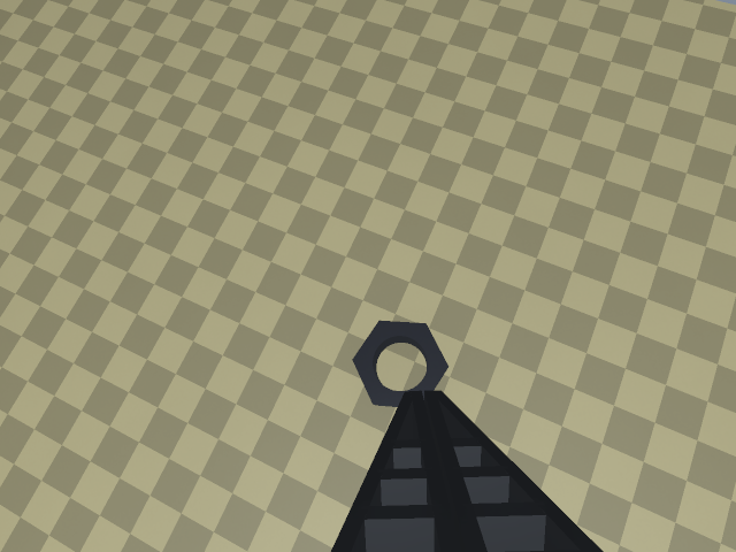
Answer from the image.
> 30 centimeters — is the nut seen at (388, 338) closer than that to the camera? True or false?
True
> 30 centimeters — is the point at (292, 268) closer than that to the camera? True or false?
True
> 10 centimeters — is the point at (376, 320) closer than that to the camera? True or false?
False
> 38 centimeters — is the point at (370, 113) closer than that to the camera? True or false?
True
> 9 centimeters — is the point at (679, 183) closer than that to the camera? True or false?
False
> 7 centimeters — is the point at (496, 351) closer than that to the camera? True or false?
False
